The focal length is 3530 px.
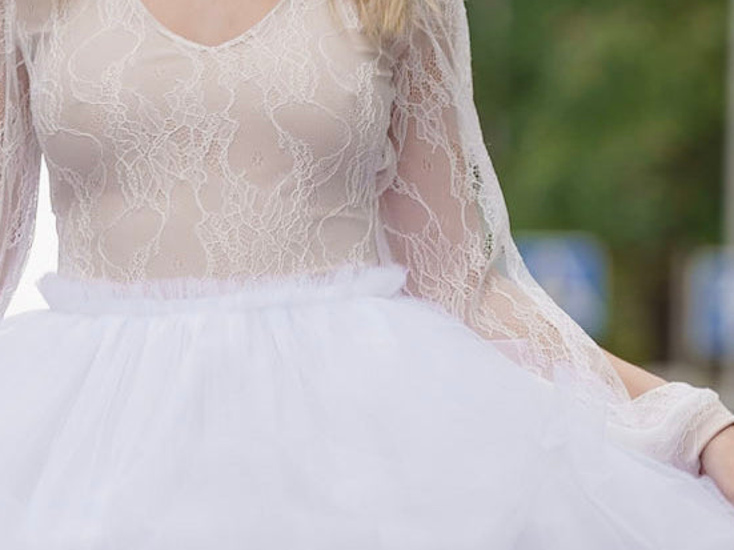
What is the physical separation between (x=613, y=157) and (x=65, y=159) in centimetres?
2957

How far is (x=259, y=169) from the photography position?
12.4 feet

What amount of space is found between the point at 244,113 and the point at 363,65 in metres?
0.14

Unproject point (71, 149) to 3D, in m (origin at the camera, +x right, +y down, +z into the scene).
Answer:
(-0.32, -0.14, 3.82)

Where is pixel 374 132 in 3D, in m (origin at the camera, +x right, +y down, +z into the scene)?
(0.01, -0.16, 3.85)

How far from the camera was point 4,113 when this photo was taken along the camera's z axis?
13.0 ft

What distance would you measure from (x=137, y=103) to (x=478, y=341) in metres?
0.46

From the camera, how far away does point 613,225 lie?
33670 mm

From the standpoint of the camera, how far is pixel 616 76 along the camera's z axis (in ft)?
109

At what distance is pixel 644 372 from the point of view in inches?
157

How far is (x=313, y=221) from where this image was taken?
382 cm

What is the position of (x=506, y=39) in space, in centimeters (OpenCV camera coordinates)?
(139, -235, 3514)

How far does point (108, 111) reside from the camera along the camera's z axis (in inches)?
149

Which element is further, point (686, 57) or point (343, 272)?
point (686, 57)

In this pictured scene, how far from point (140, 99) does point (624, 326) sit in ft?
120

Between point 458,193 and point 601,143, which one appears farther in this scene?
point 601,143

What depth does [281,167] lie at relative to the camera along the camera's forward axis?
3.79 metres

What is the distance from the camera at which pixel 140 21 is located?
3800mm

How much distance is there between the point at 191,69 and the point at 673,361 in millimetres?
36840

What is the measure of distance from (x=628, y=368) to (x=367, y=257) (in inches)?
13.8

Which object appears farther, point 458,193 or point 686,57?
point 686,57
